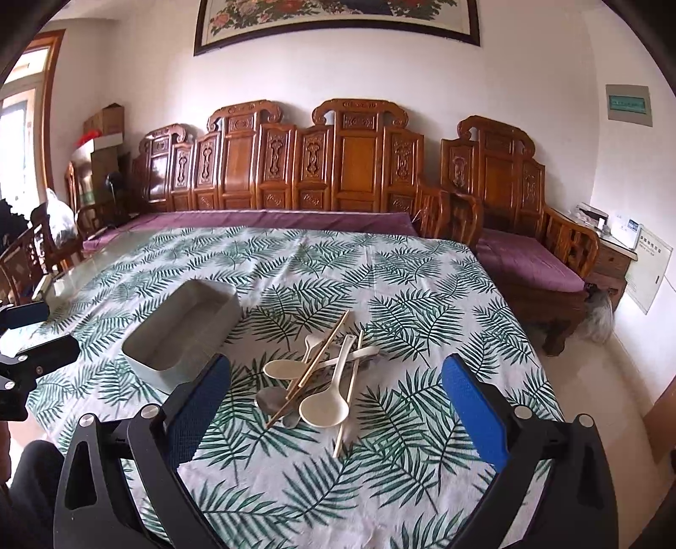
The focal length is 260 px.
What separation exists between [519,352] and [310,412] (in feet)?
1.174

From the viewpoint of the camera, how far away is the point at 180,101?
123.1 cm

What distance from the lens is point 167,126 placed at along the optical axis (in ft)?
4.265

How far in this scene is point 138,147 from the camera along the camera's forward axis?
4.514ft

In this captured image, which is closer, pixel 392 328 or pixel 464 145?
pixel 392 328

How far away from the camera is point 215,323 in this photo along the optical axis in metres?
0.349

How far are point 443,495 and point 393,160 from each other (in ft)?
4.568

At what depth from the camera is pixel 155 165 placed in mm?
1422

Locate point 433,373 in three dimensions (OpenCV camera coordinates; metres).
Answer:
(0.137, 0.126, 0.336)

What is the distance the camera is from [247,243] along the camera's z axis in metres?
0.710

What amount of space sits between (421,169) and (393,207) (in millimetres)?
268

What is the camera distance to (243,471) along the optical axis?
0.692ft

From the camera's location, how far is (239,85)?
1181 millimetres

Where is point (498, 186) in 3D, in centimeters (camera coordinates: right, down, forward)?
(91.3, -55.4, 118.5)

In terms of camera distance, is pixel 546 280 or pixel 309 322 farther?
pixel 546 280

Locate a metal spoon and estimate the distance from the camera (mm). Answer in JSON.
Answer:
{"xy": [271, 399], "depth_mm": 274}

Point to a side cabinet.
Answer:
(613, 254)

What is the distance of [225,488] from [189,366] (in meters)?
0.165

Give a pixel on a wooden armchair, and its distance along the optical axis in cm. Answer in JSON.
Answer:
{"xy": [520, 237], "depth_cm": 115.7}
